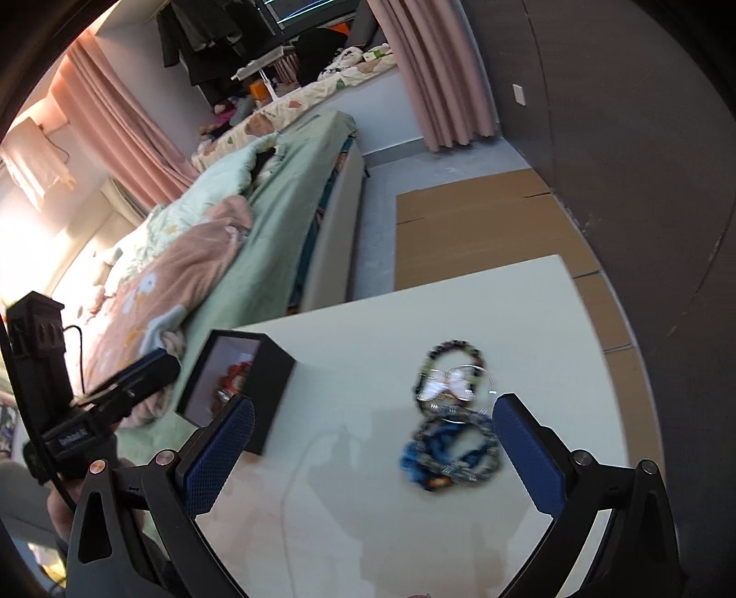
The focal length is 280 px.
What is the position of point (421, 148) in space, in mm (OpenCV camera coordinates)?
(290, -990, 1448)

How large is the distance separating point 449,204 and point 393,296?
0.949 m

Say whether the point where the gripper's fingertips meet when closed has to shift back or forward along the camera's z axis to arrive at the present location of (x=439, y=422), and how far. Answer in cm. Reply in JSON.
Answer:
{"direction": "forward", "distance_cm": 7.2}

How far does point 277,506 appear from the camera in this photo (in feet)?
0.700

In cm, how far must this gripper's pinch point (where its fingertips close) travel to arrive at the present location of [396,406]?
11.4

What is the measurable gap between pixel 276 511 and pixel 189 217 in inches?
35.15

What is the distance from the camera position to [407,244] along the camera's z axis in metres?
1.034

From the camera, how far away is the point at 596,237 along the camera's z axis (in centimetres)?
64.1

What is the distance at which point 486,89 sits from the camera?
1.052 meters

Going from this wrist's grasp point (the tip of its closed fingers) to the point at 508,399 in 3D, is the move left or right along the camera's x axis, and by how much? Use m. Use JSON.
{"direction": "right", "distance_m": 0.049}

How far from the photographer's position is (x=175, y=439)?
311mm

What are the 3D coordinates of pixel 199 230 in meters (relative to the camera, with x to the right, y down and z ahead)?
(-0.397, -0.198, 0.545)

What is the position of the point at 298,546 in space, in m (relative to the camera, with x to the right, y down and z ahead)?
(-0.065, 0.202, 0.182)

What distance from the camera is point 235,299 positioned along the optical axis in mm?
454

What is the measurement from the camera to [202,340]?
0.418 meters

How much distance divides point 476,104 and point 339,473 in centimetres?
161.1

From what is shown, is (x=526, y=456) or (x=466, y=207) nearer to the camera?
(x=526, y=456)

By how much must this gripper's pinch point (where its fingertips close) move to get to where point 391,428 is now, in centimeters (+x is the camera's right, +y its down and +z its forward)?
(1.5, 5.7, 9.6)

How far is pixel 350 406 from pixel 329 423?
26 millimetres

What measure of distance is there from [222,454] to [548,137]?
3.863 ft

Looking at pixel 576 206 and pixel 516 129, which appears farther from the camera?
pixel 516 129

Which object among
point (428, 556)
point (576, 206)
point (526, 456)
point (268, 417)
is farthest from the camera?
point (576, 206)

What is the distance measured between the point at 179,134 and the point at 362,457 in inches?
93.57

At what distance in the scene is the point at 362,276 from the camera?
103.3cm

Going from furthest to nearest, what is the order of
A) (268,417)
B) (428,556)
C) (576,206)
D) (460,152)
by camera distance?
1. (460,152)
2. (576,206)
3. (268,417)
4. (428,556)

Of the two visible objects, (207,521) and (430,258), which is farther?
(430,258)

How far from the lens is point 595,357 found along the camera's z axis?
0.579ft
